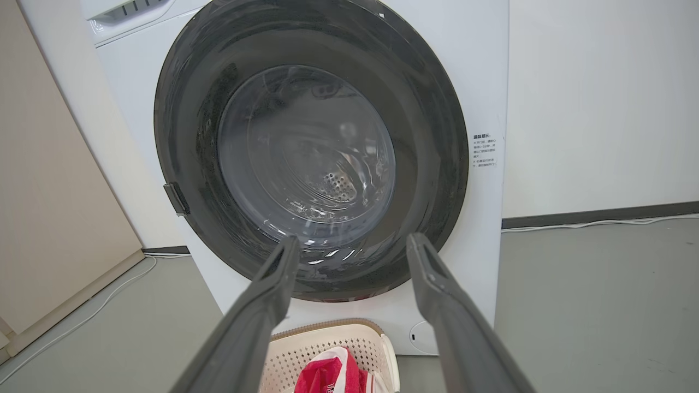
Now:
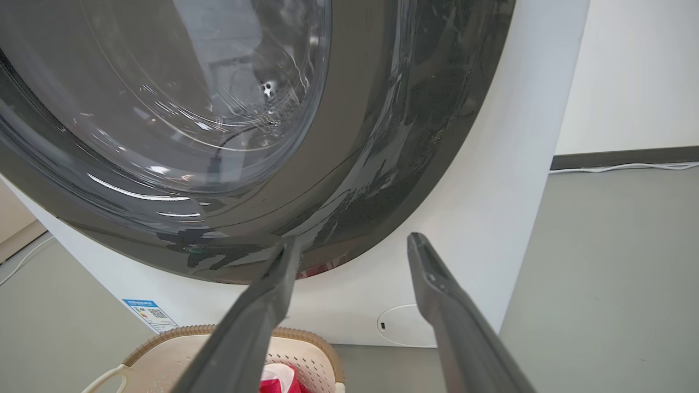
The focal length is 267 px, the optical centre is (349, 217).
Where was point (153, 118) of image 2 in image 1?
[287, 213]
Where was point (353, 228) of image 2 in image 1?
[391, 268]
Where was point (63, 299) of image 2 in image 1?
[165, 331]
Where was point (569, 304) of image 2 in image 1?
[546, 327]
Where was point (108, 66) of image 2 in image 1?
[269, 190]
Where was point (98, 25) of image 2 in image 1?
[268, 172]
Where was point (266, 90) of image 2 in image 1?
[347, 201]
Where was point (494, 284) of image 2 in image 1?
[477, 304]
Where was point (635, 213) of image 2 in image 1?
[605, 258]
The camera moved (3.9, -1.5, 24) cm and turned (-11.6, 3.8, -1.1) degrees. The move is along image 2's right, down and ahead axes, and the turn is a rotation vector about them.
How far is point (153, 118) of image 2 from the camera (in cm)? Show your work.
Match in image 1: (287, 213)
Lens distortion: small
With the camera's turn undone = (287, 213) rotated by (11.6, -3.8, 1.1) degrees = (267, 156)
Shift in x = 267 - 153 = 114 px
Pixels from centre = 267 - 349 = -82 px
Depth = (focal length * move right - pixels from centre * move ahead) / shift = (267 * 3.9 - (-82) * 24) / 114 = (1041.3 - (-1968)) / 114 = 3009.3 / 114 = 26.4 cm
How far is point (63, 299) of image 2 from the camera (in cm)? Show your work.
Match in image 1: (165, 331)
Lens distortion: too large to triangulate
Estimated depth: about 59.9 cm
